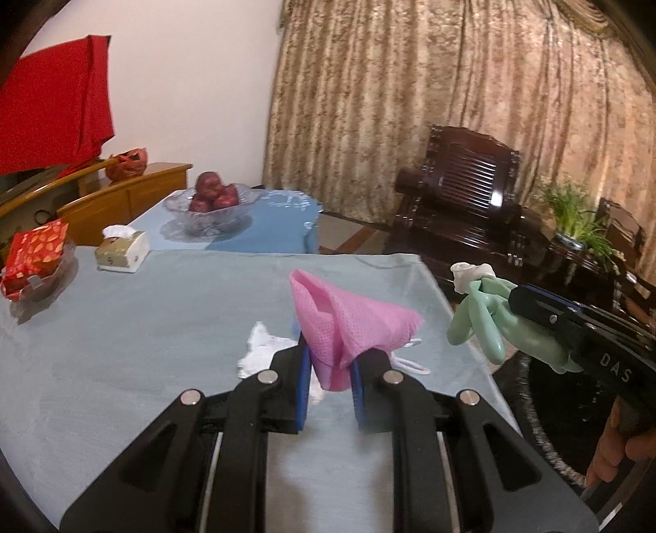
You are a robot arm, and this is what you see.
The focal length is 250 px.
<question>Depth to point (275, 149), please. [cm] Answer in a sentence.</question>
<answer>From the viewpoint of this photo, point (275, 149) is 229.8 cm away.</answer>
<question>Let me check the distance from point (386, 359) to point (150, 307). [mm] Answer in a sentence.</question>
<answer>distance from point (386, 359) to point (150, 307) is roughly 404 mm</answer>
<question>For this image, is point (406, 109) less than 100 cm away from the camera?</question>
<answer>nope</answer>
